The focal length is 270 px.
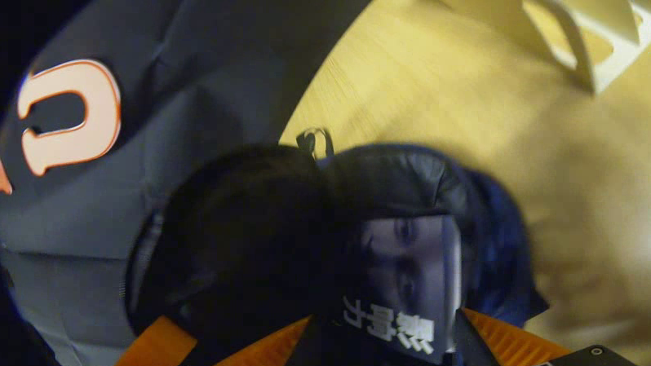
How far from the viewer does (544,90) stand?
16.0 cm

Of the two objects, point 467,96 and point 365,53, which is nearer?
point 467,96

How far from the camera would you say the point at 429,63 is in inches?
10.90

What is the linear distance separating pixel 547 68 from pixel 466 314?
0.250 meters

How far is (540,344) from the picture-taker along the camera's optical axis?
0.208 ft

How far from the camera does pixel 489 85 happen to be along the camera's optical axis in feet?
0.688

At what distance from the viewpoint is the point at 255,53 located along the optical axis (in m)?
0.425

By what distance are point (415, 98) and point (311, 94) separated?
0.285 meters

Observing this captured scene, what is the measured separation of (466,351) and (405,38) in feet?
1.338

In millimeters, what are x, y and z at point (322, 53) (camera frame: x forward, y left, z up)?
(482, 19, 303)

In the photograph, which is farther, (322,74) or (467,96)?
(322,74)

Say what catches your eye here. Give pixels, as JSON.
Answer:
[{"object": "dark-covered book", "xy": [406, 284]}]

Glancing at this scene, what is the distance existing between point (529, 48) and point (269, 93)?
1.555 ft

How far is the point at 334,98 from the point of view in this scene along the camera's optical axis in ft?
1.452

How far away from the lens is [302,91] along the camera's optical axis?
0.546 m

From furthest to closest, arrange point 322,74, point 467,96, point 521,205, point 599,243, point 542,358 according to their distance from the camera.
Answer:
point 322,74 > point 467,96 > point 521,205 > point 599,243 > point 542,358

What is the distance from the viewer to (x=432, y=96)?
27.1 cm

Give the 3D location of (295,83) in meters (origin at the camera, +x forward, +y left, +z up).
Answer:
(0.521, 0.071, 0.239)
